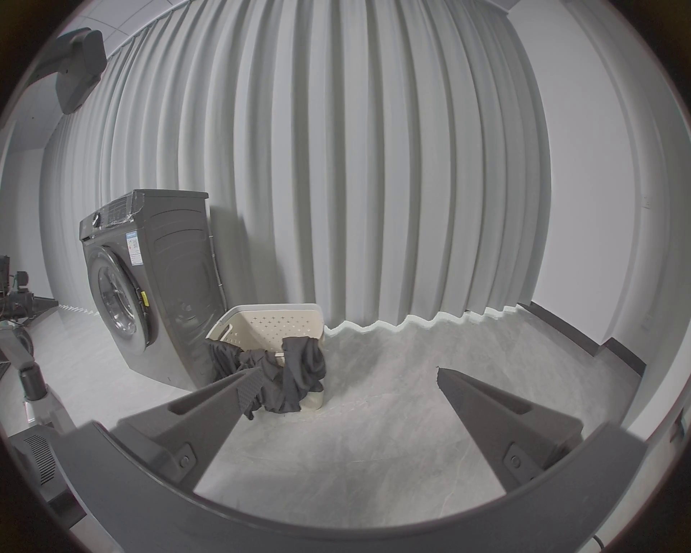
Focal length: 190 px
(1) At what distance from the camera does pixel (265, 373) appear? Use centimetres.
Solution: About 46.7 centimetres from the camera.
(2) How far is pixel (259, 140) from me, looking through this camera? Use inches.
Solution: Roughly 30.9 inches.
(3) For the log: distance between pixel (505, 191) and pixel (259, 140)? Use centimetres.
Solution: Approximately 144.5 centimetres.
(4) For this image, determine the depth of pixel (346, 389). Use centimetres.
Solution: Somewhere near 71.4 centimetres.
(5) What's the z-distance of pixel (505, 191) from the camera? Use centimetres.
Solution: The depth is 87.7 centimetres.
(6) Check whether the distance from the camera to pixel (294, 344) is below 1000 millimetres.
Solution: yes
